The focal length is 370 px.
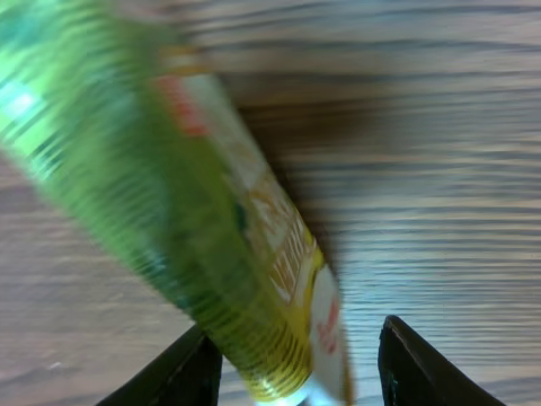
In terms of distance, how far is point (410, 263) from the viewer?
0.135m

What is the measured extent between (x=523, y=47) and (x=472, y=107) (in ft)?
0.071

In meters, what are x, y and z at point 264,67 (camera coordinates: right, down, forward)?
(-0.002, -0.044, 0.119)

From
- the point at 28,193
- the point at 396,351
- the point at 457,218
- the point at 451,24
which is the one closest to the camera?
the point at 396,351

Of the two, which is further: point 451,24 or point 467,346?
point 467,346

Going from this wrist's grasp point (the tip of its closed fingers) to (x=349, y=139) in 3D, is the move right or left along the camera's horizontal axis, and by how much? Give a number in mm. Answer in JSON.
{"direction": "right", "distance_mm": 20}

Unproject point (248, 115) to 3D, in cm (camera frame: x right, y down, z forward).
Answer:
(-0.7, -3.0, 12.5)

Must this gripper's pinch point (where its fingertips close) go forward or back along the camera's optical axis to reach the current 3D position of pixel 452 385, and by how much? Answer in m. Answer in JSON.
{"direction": "back", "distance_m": 0.037}

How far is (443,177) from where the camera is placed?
122 mm

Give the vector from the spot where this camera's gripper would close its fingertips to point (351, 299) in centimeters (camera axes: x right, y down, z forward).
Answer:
(2.5, 0.4, 5.0)

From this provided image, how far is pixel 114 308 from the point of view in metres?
0.164

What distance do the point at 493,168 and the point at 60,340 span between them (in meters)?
0.196

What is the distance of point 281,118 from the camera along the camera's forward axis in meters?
0.124

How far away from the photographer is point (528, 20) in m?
0.102

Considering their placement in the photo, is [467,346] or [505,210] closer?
[505,210]

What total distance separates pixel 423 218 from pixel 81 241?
13.4 cm

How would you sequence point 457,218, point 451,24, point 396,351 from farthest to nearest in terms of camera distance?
point 457,218 > point 451,24 > point 396,351

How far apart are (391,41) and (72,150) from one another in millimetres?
94

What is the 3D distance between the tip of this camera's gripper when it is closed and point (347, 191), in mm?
55

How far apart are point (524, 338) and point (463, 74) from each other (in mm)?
108

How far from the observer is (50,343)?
0.177 metres

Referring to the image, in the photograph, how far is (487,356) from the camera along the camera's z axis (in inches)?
5.67

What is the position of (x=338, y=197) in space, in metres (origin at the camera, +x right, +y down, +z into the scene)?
(0.025, -0.002, 0.130)

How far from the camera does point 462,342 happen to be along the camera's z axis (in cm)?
14.3

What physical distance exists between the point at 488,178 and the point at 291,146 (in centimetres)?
6.9

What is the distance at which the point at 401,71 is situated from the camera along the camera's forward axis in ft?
0.369

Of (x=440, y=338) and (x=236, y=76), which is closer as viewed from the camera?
(x=236, y=76)
